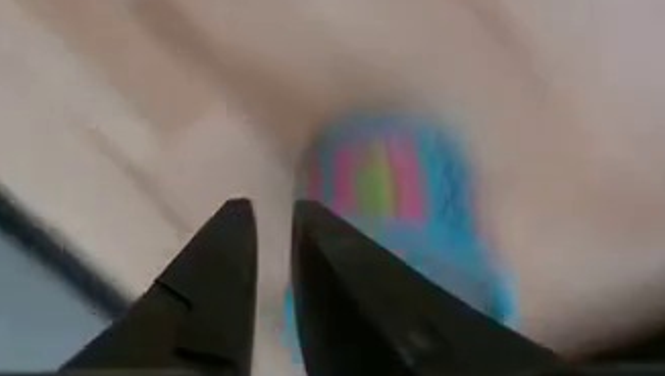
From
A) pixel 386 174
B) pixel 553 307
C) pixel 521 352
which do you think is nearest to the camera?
pixel 521 352

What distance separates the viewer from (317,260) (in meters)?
0.087

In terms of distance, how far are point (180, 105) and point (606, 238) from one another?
0.164 m

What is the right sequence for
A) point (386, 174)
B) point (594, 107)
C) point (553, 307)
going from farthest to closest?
point (553, 307)
point (594, 107)
point (386, 174)

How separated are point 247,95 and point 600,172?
4.93 inches

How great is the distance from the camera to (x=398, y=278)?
0.264 feet

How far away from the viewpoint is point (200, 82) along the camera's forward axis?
232 millimetres

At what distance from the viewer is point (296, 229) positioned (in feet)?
0.321

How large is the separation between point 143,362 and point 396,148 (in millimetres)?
165

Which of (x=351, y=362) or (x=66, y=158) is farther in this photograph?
(x=66, y=158)

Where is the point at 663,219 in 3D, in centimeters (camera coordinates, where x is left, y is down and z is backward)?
(-11.5, 1.0, -25.9)

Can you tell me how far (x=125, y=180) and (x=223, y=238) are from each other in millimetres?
185

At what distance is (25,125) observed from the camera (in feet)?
0.808

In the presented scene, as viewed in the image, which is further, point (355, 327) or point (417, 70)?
point (417, 70)

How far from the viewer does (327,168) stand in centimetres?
21.8

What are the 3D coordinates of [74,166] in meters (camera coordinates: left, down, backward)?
(0.104, -0.008, -0.257)

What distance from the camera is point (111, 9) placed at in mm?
215

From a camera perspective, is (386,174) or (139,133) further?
(139,133)

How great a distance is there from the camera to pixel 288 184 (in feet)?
0.846

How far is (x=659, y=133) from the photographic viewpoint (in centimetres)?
23.7

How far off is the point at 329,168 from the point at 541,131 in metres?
0.075

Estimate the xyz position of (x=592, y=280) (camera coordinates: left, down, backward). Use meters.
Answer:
(-0.098, 0.035, -0.279)

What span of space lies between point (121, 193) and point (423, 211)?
13.0cm
